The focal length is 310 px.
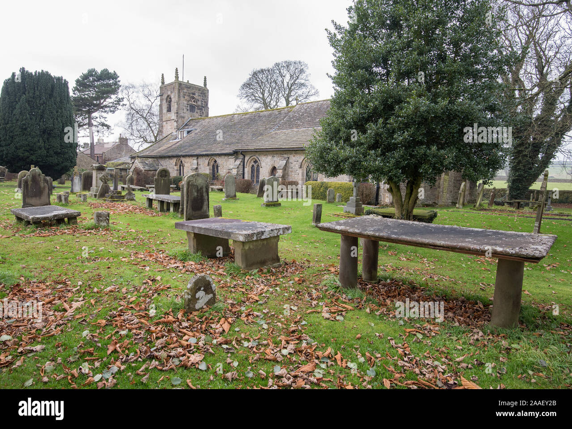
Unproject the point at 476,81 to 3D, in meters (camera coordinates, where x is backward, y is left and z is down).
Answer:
(-8.67, -5.36, -3.74)

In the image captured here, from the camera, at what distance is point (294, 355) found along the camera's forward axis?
3540 millimetres

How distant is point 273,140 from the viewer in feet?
84.3

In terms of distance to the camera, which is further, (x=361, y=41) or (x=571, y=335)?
(x=361, y=41)

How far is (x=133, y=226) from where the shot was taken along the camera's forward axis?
10.2m

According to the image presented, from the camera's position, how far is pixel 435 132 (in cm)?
829

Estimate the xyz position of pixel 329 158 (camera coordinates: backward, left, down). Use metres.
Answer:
(-9.53, -1.35, -1.71)

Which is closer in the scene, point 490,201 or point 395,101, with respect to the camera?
point 395,101

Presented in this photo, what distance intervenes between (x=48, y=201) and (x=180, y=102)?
31441 mm

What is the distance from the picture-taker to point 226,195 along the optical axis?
746 inches

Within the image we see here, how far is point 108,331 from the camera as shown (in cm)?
372

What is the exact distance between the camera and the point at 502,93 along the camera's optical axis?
915 centimetres

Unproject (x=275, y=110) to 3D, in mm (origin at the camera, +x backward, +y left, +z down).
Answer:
(-29022, 1033, -9749)

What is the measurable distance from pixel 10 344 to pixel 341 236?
4.47m

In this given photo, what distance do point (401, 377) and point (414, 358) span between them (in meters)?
0.41

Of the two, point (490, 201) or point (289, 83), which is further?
point (289, 83)

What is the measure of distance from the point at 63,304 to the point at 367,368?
4.10 metres

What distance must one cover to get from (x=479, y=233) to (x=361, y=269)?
2.60 metres

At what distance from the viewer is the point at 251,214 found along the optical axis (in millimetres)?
13788

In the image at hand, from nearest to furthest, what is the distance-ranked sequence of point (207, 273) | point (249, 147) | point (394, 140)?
point (207, 273), point (394, 140), point (249, 147)

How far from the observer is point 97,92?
42.1 meters

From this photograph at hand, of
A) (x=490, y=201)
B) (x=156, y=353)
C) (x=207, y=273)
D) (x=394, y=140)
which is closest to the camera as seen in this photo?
(x=156, y=353)

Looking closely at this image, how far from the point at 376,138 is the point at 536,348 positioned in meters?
6.20
